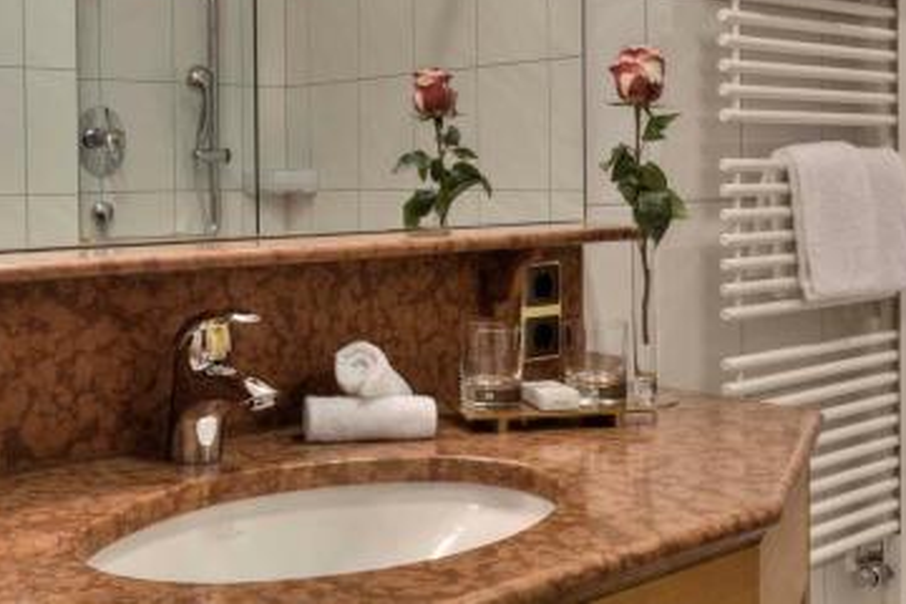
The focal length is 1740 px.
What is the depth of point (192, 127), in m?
1.938
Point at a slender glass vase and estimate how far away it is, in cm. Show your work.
Pixel: (645, 335)
Endpoints: (645, 240), (645, 408)
Size in pixels = 408 − 240 = 168 px
True size ≈ 19.7 cm
Depth = focal length × true size / size in pixels = 1740 × 19.7 / 168 = 204.0 cm
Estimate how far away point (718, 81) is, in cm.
232.4
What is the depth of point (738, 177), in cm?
231.1
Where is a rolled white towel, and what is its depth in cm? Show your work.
Pixel: (368, 419)
Endpoints: (305, 421), (434, 416)
Size in pixels = √((434 − 305)² + (421 − 416)²) = 129 px
True size ≈ 13.4 cm
Depth = focal length × true size / size in pixels = 1740 × 13.4 / 129 = 180.7 cm
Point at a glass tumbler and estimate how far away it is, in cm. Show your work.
Pixel: (492, 366)
Endpoints: (489, 408), (497, 323)
Size in pixels = √((497 − 489)² + (408 − 323)²) = 85 px
True size ≈ 9.3 cm
Depth = focal length × true size / size in pixels = 1740 × 9.3 / 85 = 190.4 cm
